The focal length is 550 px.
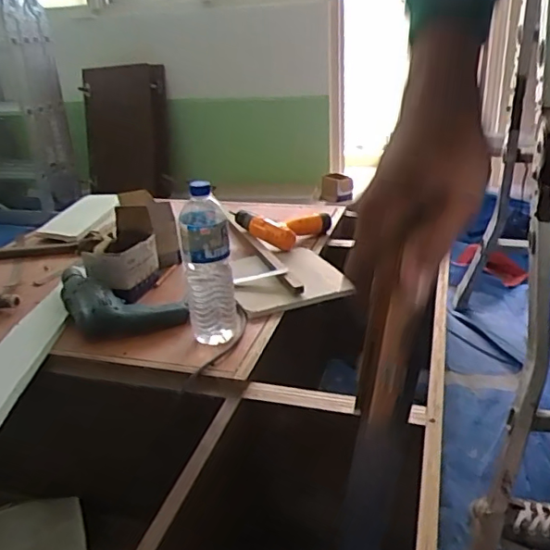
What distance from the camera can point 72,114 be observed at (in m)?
2.376

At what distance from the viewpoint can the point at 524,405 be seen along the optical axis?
84.6 cm

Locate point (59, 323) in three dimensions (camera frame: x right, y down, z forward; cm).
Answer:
(-38.7, 8.7, 99.0)

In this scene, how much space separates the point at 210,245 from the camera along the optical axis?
0.835 m

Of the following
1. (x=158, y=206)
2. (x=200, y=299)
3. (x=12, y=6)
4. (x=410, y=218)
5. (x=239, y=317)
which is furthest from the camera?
(x=12, y=6)

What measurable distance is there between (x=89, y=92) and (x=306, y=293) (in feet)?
6.554

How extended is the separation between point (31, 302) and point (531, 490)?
98.6 centimetres

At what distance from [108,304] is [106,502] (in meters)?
0.344

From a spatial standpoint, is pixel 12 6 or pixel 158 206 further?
pixel 12 6

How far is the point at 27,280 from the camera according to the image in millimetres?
1169

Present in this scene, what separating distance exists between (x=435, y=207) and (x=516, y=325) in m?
1.244

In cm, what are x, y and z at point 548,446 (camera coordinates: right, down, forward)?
(51.1, 32.1, 103.0)

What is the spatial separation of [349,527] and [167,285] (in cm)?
58.6

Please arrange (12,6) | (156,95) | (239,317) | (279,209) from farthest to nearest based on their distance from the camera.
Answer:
(156,95) > (12,6) > (279,209) > (239,317)

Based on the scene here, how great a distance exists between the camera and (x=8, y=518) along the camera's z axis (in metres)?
0.969

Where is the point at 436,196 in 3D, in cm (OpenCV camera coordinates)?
(9.6, -4.7, 32.8)

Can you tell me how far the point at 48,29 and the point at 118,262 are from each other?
177.4 centimetres

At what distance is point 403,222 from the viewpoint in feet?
1.101

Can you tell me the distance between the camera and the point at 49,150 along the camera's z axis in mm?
2347

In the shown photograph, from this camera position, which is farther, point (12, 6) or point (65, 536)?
point (12, 6)

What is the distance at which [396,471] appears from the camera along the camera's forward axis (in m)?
0.856

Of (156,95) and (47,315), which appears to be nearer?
(47,315)

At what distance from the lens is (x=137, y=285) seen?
1.065 meters
